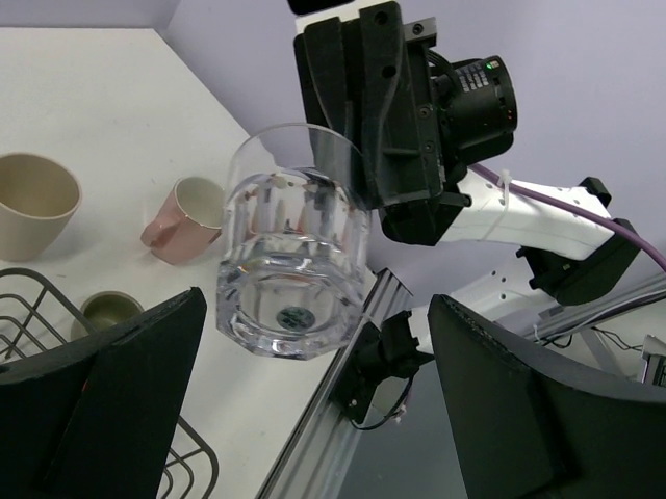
Prompt: Side offset from my fingertips to the beige tumbler at (40,192)? Roughly is fine.
Response: Left by 31 cm.

Prompt: Which side of the fingers is the pink mug on, and how far over? Roughly is fine.
Response: Left by 17 cm.

Prompt: How far ahead of the fingertips, along the approach axis, is the beige tumbler at (40,192)? Roughly is fine.
Response: About 24 cm.

Prompt: 36 cm forward along the gripper axis — would that still leave it short of the pink mug?
Response: No.

